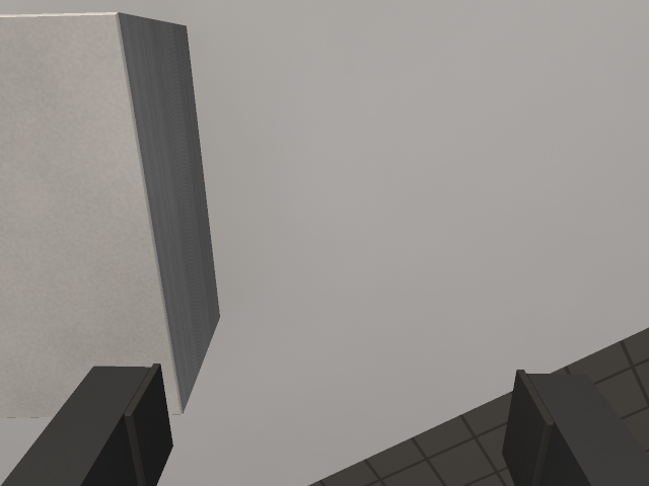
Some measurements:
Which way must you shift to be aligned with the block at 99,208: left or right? Relative to the end effector, the block at 99,208 falls on the left.
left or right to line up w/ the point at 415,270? Measured against the claw, the point at 415,270 lies right.
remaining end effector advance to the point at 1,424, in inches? The point at 1,424 lies ahead of the gripper tips, along the gripper axis, by 2.5 in.
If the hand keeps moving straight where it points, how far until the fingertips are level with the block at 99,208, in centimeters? The along-axis distance from the fingertips to the block at 99,208 works out to 1.8 cm.
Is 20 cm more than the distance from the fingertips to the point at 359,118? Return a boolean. True
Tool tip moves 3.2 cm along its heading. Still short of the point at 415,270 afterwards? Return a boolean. True
